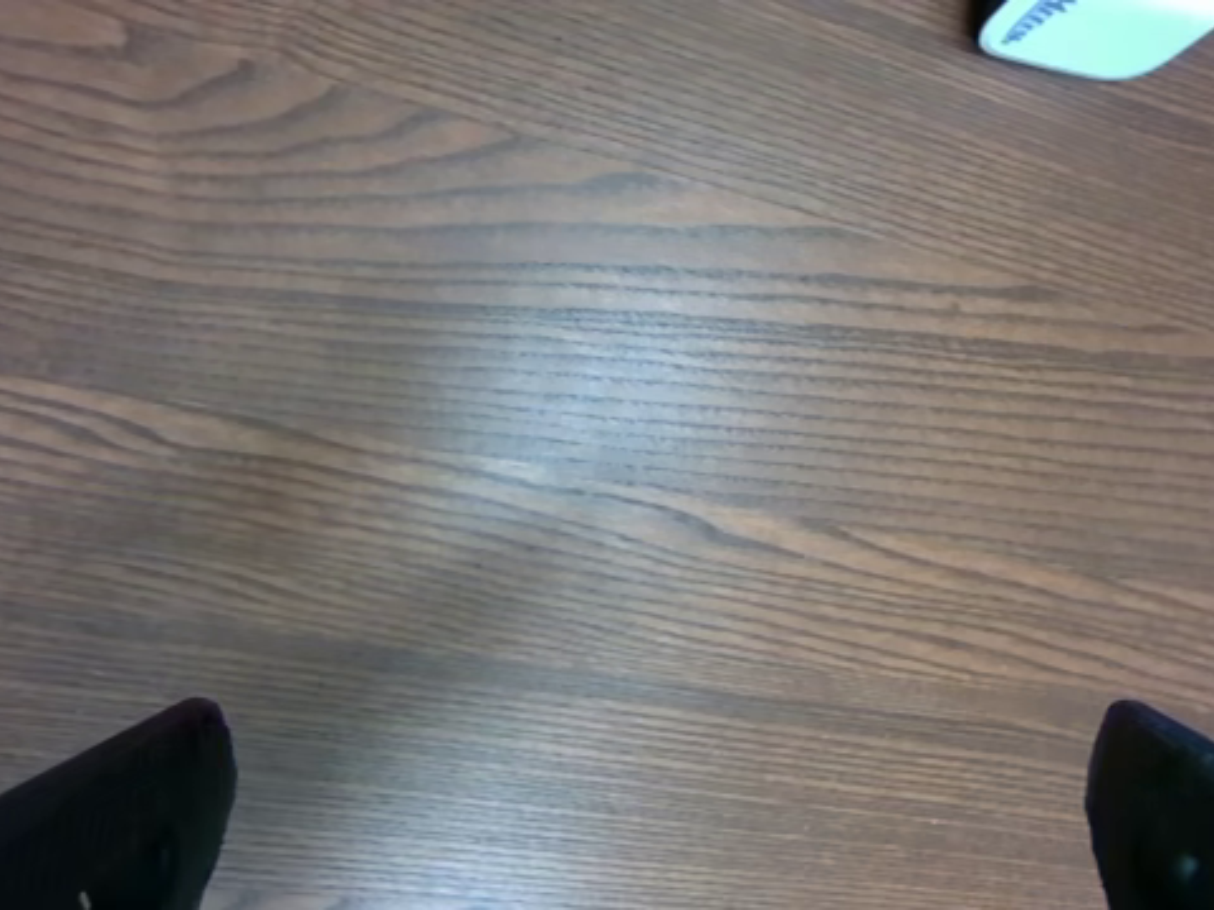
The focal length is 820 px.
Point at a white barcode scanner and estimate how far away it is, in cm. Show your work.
Location: (1101, 39)
Edges: (980, 40), (1195, 40)
Span in the image = 1195 − 980 = 215 px
Physical span ≈ 8.3 cm
Distance = focal length × physical span / span in the image = 820 × 8.3 / 215 = 31.7 cm
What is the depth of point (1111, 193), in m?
0.369
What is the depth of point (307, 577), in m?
0.287
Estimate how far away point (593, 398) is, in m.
0.311
